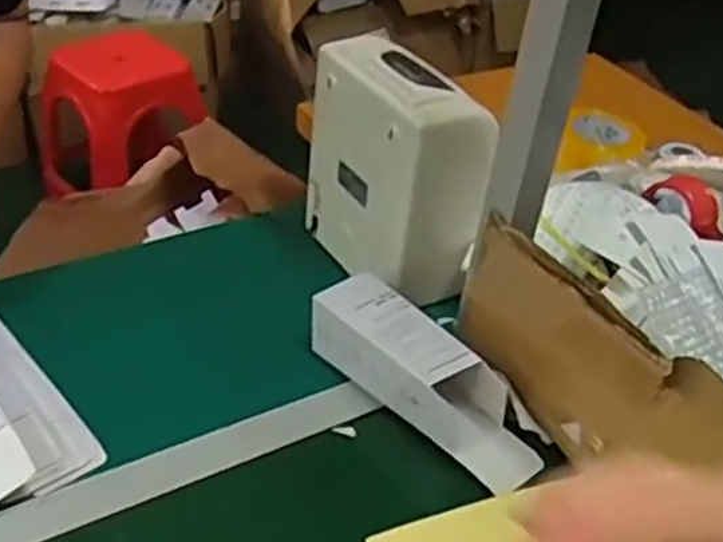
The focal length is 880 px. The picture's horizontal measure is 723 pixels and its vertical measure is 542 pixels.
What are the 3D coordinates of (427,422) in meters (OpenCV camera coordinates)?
(0.059, 0.135, 0.786)

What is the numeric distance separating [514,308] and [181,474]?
0.327 metres

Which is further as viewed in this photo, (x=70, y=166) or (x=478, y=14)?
(x=478, y=14)

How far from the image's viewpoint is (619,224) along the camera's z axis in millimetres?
898

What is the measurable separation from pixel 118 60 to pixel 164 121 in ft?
0.565

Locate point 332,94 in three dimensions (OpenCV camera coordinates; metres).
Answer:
(-0.030, -0.184, 0.916)

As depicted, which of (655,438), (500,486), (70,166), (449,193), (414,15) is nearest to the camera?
(655,438)

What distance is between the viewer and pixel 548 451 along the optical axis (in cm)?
81.4

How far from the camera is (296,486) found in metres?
0.788

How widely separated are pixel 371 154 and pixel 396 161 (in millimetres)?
41

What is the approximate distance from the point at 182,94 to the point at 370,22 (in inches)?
31.18

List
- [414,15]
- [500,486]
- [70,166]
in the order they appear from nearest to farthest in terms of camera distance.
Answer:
1. [500,486]
2. [70,166]
3. [414,15]

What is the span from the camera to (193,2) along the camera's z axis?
2.382 metres

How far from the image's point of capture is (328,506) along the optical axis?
2.571 ft

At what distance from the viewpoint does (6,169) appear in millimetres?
2207

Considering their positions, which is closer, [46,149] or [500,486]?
[500,486]

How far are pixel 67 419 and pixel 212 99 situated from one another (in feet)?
5.729

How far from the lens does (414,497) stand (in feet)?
2.587

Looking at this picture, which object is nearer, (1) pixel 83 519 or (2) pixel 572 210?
(1) pixel 83 519

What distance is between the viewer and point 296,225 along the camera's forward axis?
1046 mm

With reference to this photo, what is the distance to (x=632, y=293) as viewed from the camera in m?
0.770

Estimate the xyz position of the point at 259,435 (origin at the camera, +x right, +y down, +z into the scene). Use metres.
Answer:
(-0.093, 0.149, 0.798)

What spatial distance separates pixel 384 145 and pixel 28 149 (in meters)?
1.736
